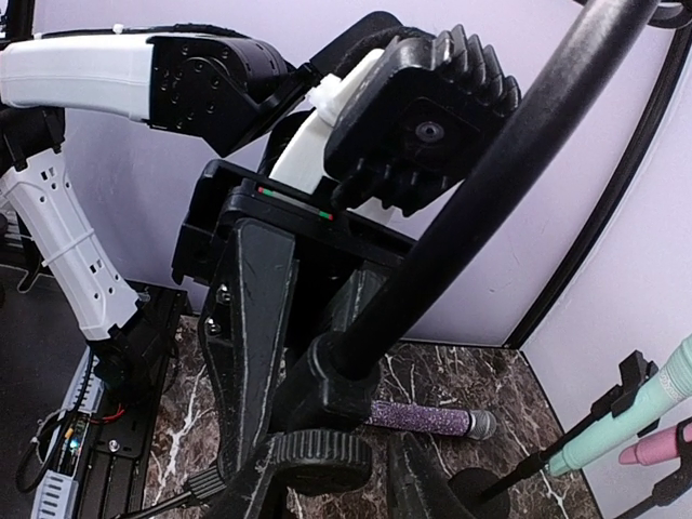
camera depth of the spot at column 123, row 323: 0.336 meters
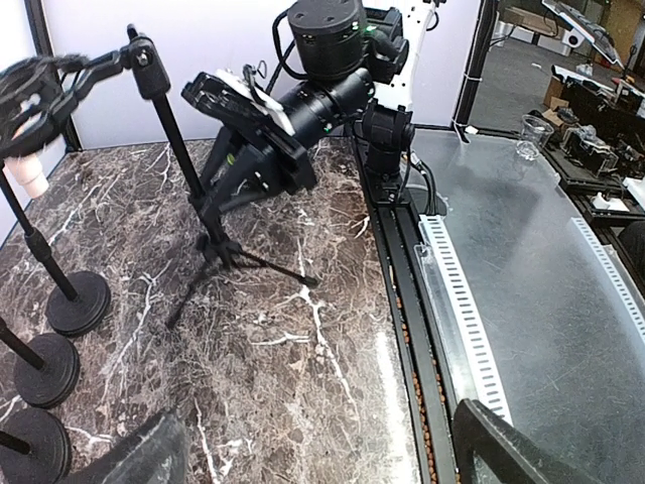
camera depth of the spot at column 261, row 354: 0.394 meters
